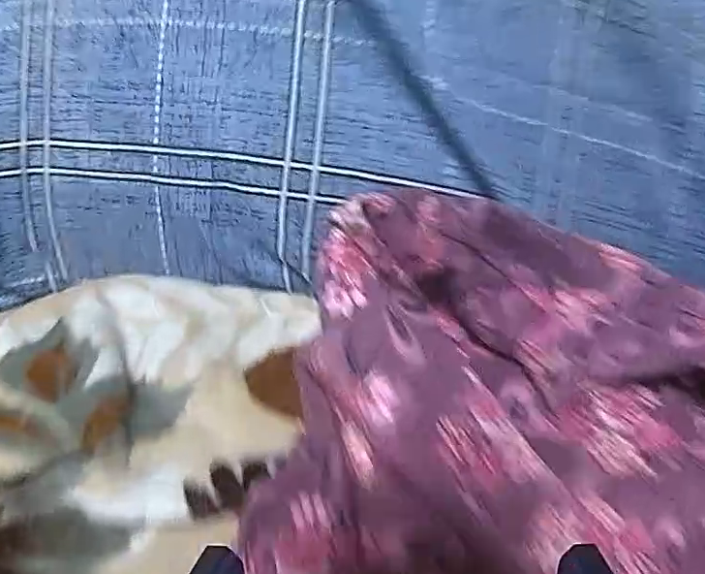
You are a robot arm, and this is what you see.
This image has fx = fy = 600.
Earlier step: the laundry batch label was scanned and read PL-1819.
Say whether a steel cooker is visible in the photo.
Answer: No, there isn't one.
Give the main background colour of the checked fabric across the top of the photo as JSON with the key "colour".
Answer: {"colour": "blue"}
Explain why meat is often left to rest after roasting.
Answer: Resting lets the juices settle back through the meat, so less runs out when it is carved.
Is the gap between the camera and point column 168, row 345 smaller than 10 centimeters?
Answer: Nope.
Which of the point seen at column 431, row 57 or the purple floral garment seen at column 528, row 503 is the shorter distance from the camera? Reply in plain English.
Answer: The purple floral garment, I think.
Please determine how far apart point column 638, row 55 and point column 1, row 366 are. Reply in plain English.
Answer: They're about 36.4 centimeters apart.
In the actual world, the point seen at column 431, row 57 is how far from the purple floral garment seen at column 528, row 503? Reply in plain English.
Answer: It's about 22.0 centimeters.
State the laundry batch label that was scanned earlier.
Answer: The laundry batch label was PL-1819.
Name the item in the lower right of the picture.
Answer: Floral cloth
